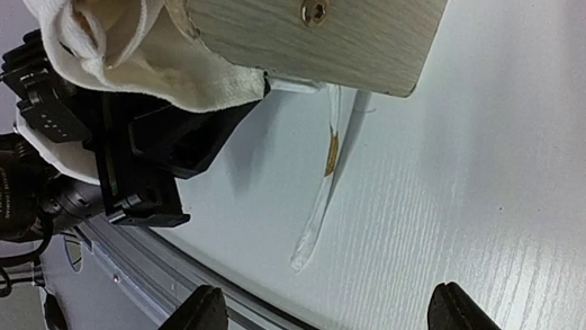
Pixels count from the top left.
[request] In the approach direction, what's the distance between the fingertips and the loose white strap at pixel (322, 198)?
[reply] about 0.125 m
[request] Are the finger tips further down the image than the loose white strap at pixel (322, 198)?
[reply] yes
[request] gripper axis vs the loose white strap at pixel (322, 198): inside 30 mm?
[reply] no
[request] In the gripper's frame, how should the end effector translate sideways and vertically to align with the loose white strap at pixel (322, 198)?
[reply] 0.003 m left; 0.065 m down
